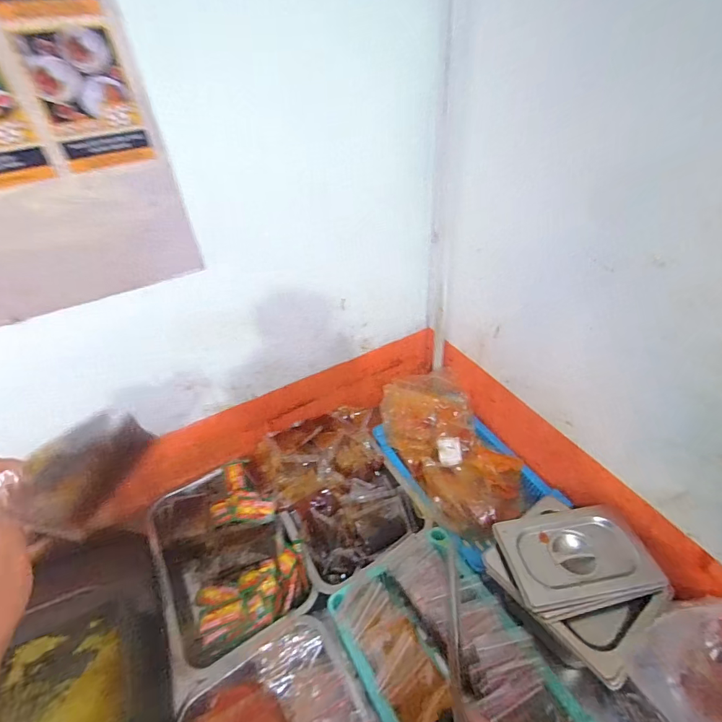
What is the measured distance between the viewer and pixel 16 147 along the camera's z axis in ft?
1.238

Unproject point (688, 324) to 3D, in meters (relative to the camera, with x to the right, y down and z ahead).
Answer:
(0.324, -0.037, 0.399)

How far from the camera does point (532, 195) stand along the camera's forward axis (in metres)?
0.541

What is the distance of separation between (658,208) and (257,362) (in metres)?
0.563

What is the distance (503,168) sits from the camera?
1.857ft

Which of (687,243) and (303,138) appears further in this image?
(303,138)

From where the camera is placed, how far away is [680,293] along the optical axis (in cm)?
39.5

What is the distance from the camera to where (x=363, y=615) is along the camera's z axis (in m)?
0.536

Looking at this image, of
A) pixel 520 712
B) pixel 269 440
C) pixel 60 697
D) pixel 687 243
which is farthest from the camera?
pixel 269 440

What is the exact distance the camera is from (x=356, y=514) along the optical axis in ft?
2.118

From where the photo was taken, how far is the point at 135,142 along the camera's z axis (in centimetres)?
42.2

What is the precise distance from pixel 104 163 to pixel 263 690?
637 millimetres

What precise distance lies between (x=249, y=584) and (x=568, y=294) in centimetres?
61.3

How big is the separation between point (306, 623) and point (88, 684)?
0.276m

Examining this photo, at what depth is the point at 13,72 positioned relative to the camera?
352 mm

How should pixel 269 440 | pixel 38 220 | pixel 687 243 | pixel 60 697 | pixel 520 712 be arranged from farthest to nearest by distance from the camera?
1. pixel 269 440
2. pixel 60 697
3. pixel 520 712
4. pixel 38 220
5. pixel 687 243

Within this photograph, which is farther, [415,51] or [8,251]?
[415,51]

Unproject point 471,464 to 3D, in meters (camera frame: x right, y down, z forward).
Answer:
(0.194, 0.181, 0.706)

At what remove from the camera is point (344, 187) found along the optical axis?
0.604 m

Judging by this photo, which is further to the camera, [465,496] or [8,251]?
[465,496]

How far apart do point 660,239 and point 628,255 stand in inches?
1.49

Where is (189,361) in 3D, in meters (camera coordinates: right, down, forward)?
(-0.258, 0.001, 0.606)

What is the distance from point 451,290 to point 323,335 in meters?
0.236
